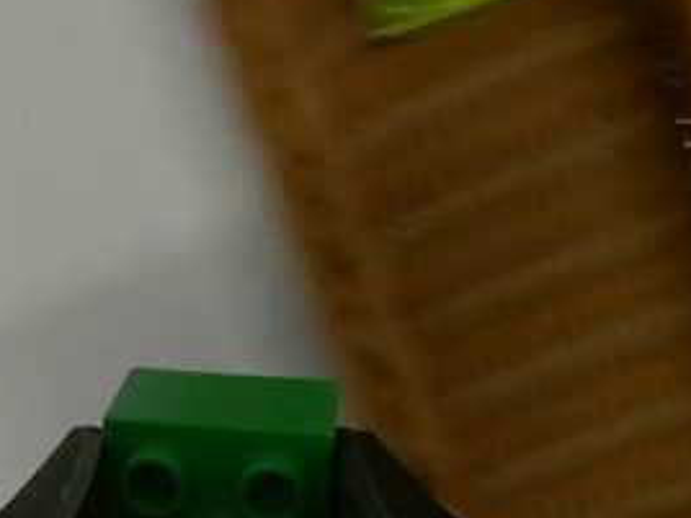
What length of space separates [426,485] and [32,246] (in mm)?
139

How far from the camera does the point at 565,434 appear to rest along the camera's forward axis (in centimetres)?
29.0

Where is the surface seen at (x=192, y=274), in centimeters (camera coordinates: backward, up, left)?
(-30.3, -0.5, 4.6)

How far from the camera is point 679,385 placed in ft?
0.943

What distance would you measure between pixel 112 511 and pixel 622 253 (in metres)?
0.192

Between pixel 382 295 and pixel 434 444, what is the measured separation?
4.5cm

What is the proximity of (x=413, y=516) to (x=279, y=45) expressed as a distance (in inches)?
7.54

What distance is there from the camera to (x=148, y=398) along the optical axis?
0.138m

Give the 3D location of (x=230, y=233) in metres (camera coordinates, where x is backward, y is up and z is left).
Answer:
(-0.302, 0.008, 0.035)

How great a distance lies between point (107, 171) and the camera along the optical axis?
304mm

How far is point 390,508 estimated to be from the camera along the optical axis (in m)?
0.109

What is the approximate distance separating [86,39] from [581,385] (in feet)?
0.580

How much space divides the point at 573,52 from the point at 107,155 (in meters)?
0.137

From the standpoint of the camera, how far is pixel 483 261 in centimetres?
29.0

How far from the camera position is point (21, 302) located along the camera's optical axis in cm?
30.7

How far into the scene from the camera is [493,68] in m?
0.289

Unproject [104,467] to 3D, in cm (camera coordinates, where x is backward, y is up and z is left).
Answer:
(-13.2, -2.8, 3.2)

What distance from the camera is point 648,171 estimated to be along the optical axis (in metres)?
0.287
